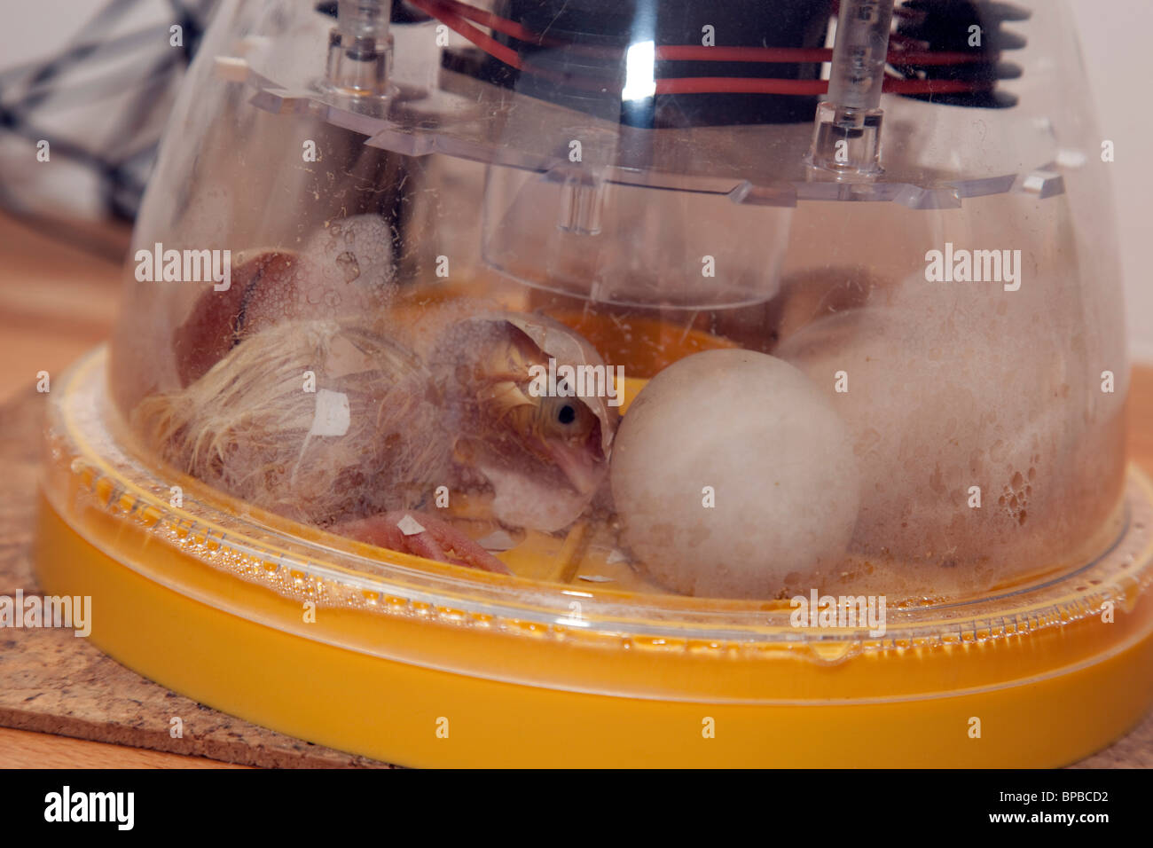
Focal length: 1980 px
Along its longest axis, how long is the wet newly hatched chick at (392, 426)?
around 0.082 m

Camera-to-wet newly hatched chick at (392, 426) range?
around 0.334 m

